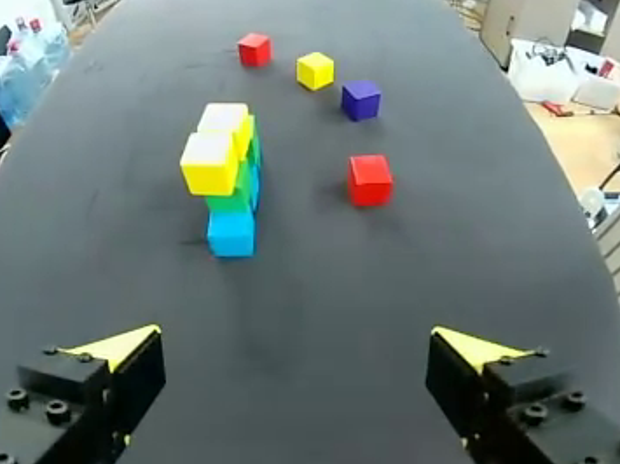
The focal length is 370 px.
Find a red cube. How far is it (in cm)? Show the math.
Pixel: (369, 170)
Endpoints: (370, 156), (370, 204)
Size in the image = 204 - 156 = 48 px
Physical size ≈ 4.1 cm
Distance from the camera = focal length * physical size / size in the image = 370 * 4.1 / 48 = 31.6 cm
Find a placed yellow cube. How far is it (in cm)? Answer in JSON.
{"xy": [229, 117], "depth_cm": 25.1}
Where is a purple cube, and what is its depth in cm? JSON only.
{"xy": [360, 95], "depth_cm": 35.9}
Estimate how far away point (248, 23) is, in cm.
53.8
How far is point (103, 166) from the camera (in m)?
0.354
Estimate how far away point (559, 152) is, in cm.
141.7
